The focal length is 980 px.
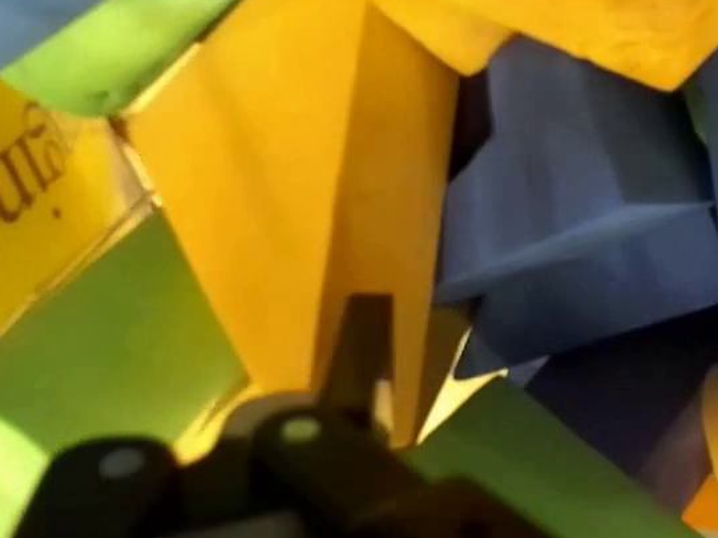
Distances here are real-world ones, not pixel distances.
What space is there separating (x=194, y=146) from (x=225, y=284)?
0.083 feet

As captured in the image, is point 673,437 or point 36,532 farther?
point 673,437

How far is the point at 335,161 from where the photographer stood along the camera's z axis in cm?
16.5

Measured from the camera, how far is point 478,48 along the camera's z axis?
17.9 centimetres

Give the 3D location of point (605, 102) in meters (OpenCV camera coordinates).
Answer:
(0.046, -0.031, 0.175)

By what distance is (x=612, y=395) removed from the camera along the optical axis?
0.639 feet

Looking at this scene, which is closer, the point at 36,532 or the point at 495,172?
the point at 36,532

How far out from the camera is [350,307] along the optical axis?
149 mm

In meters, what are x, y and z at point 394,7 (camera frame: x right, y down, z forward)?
(0.006, -0.046, 0.169)

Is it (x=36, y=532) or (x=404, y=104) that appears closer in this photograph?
(x=36, y=532)

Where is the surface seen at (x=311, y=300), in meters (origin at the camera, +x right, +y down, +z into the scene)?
(-0.008, 0.005, 0.166)

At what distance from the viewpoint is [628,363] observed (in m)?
0.20

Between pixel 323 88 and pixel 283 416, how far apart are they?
0.227 feet

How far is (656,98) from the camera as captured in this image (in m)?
0.18

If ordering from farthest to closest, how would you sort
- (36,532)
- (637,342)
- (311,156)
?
(637,342)
(311,156)
(36,532)

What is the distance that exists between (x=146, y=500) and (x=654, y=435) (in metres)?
0.12

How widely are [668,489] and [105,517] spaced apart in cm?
12.2

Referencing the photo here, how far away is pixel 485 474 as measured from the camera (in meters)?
0.18

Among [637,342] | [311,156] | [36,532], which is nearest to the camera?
[36,532]

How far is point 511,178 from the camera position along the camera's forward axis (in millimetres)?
184

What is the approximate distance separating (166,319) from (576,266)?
81 millimetres

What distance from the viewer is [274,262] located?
0.17 meters

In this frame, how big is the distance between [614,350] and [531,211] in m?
0.04
